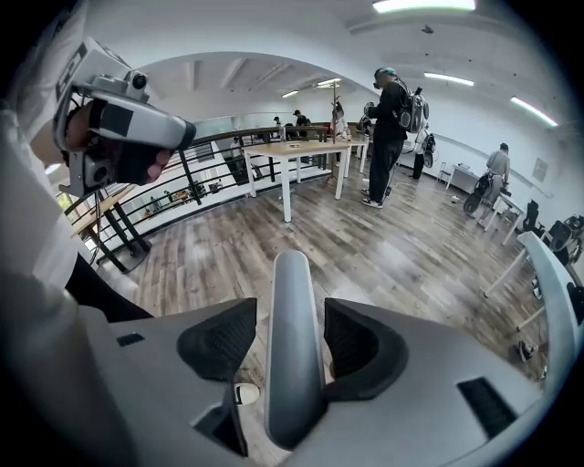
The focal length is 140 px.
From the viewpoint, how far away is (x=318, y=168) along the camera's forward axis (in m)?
3.05

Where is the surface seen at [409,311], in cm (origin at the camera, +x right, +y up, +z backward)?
(83.3, -56.0, -70.7)

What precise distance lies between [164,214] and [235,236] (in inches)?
60.54

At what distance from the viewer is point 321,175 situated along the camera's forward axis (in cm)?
276.6

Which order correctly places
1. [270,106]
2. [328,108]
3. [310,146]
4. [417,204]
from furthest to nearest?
[270,106] > [328,108] > [417,204] > [310,146]

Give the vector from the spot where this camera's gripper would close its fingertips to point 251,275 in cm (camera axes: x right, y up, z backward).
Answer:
(-29.8, -29.0, -93.3)

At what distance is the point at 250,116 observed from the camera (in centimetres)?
547.1

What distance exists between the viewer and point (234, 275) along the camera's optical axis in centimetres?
103.8

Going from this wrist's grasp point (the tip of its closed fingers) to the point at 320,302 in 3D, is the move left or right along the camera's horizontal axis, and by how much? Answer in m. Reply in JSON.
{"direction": "right", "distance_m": 0.210}

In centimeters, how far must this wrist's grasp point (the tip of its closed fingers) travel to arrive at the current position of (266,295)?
90.4

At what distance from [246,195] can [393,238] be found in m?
2.10

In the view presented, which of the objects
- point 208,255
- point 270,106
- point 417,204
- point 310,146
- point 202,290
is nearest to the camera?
point 202,290

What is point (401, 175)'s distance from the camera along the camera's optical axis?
3076 mm

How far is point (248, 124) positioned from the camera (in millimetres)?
5768

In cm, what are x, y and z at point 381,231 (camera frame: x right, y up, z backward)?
(101.5, 0.4, -136.6)

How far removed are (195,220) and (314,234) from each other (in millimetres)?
1609

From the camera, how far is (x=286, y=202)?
4.687ft

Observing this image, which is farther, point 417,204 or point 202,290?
point 417,204

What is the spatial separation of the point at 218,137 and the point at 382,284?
8.157ft

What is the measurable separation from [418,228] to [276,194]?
207.6 cm

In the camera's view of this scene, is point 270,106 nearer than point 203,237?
No

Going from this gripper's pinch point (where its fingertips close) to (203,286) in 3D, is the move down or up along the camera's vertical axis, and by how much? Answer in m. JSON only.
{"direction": "down", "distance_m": 0.387}

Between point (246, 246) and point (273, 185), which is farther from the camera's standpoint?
point (273, 185)

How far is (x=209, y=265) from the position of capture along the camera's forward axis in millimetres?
1111

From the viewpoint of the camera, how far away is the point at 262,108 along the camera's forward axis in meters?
5.20

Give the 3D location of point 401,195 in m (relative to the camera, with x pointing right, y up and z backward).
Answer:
(2.026, 0.658, -2.087)

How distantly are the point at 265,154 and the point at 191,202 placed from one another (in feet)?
5.35
